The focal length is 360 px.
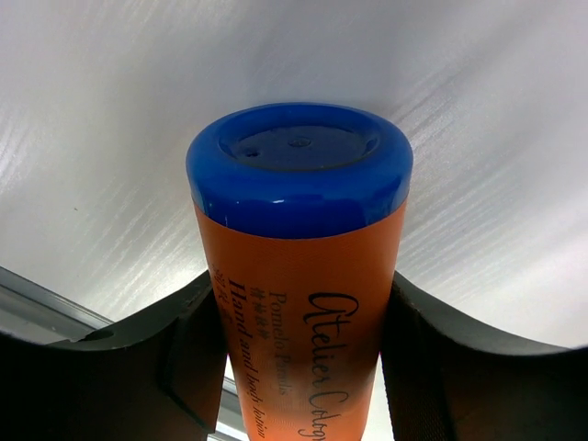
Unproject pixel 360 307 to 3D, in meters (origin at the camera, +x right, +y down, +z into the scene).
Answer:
(0.016, 0.022, 0.094)

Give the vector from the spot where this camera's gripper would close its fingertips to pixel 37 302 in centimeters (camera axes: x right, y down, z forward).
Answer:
(-12.1, 1.8, 1.4)

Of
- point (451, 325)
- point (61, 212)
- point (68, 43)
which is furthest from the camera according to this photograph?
point (61, 212)

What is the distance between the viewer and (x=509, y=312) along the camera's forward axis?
170 mm

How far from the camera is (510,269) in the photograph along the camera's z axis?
15.4 cm

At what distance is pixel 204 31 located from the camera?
99mm

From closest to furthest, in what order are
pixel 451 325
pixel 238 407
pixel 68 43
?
pixel 451 325, pixel 68 43, pixel 238 407

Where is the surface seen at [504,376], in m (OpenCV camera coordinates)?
(0.028, 0.021, 0.048)

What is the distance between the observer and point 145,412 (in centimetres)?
6.9

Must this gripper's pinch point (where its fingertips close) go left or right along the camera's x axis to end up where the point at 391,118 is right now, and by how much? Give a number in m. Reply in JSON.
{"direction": "right", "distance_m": 0.029}

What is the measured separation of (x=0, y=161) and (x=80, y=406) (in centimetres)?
10.8

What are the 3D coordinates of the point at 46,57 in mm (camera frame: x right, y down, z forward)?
(-73, -47, 102)

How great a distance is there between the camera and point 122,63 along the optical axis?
10.3 cm

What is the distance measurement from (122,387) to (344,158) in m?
0.066

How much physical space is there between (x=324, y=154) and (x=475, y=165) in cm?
6.5

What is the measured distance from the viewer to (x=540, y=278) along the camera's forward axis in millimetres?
157

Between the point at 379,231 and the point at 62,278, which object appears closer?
the point at 379,231

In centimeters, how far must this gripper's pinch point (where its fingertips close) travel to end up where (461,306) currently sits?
8.0

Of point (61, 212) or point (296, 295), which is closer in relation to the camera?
point (296, 295)

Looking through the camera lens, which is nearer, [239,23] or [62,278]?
[239,23]

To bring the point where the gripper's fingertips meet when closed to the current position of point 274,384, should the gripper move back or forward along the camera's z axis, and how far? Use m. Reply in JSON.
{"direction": "back", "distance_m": 0.042}

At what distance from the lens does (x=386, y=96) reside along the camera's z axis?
0.110 meters

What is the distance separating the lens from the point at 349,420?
121 millimetres

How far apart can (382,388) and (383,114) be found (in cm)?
16.2

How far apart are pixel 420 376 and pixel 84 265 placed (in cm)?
13.6

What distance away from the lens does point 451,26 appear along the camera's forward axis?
99 millimetres
